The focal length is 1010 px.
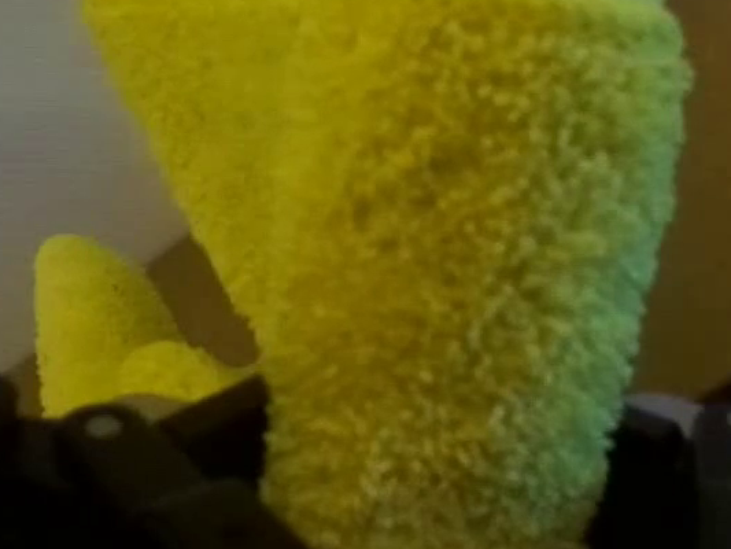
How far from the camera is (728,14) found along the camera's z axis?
38.6 centimetres

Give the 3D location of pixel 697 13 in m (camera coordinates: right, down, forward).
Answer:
(0.120, -0.097, 0.396)

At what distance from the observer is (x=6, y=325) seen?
521mm

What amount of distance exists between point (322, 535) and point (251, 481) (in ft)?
0.035

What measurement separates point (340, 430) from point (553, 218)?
1.42 inches

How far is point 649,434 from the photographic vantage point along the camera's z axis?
0.133 metres

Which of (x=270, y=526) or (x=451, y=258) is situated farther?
(x=451, y=258)

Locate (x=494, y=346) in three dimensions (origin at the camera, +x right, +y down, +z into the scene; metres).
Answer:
(0.015, 0.008, 0.126)

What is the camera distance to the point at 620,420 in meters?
0.133

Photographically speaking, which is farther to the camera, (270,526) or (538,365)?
(538,365)

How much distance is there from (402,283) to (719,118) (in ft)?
0.803

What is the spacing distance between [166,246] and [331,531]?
43.6 centimetres

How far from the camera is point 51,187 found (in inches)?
19.12

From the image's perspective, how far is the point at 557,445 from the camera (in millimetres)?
126

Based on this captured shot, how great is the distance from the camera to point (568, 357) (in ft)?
0.418

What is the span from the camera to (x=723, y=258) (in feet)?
0.962

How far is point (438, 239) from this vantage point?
125 mm

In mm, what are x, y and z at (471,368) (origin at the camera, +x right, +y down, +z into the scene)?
(12, 11, 126)

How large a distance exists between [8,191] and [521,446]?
0.409 m

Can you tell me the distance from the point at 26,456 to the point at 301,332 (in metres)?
0.037
